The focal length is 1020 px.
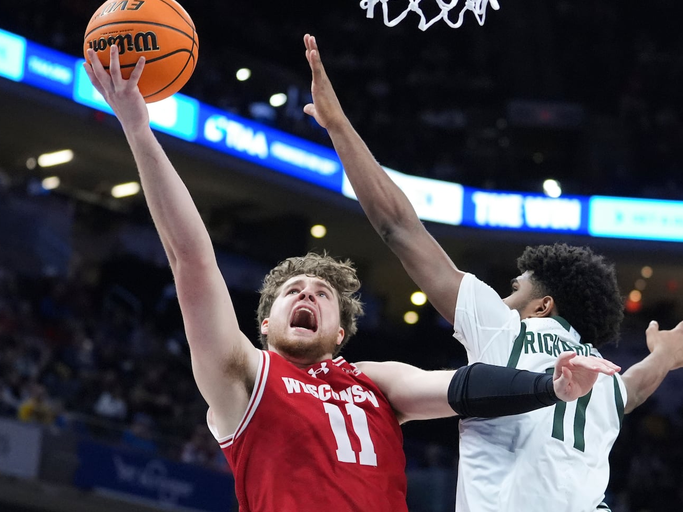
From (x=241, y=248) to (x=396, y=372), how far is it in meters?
16.4

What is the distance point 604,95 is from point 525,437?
20.7m

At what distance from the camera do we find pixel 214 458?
12836mm

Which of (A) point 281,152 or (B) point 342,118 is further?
(A) point 281,152

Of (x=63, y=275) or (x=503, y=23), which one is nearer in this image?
(x=63, y=275)

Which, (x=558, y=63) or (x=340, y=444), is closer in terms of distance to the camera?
(x=340, y=444)

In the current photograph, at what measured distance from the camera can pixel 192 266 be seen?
317cm

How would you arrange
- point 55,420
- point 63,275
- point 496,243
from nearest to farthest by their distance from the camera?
point 55,420, point 63,275, point 496,243

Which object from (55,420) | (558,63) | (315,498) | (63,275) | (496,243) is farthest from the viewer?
(558,63)

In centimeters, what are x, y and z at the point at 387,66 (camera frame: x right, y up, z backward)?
(98, 408, -2190)

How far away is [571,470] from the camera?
3.28 metres

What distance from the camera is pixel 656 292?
21429 millimetres

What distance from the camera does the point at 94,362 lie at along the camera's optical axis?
46.7 feet

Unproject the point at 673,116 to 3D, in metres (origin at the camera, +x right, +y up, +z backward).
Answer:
(7.07, 2.96, -21.56)

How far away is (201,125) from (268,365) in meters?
13.7

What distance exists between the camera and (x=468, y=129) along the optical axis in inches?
833

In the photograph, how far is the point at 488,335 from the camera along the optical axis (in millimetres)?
3430

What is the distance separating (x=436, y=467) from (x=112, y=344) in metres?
5.13

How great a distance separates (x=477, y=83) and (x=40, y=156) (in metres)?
9.56

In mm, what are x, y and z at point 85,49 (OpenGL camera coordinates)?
(-838, 677, -3353)

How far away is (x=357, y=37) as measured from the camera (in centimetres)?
2240

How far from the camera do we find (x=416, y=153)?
784 inches

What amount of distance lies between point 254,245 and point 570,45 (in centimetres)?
924
